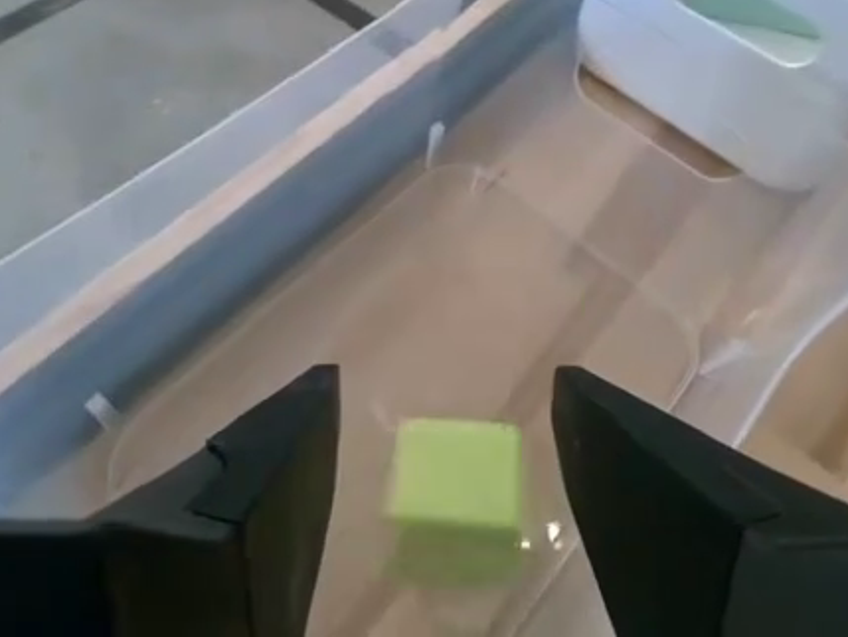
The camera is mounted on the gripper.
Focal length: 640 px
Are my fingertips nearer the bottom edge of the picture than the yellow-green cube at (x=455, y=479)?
no
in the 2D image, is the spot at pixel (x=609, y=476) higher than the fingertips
no
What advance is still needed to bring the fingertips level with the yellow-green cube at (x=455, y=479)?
~3.7 cm
